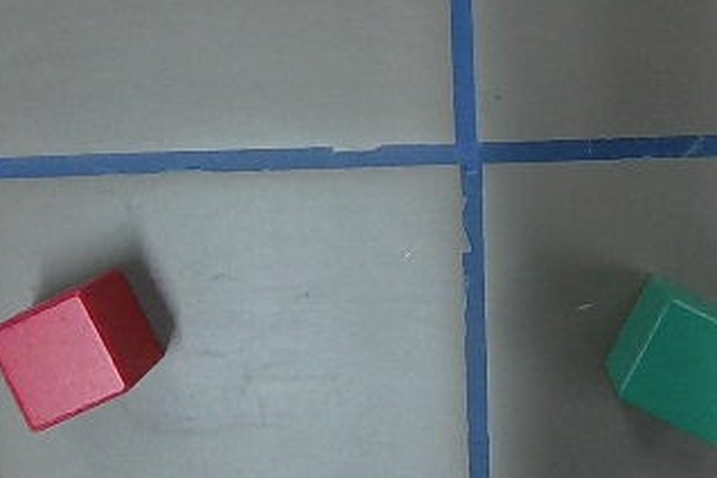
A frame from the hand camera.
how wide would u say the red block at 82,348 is 6.6 centimetres
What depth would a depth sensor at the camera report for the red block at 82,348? 44.5 centimetres
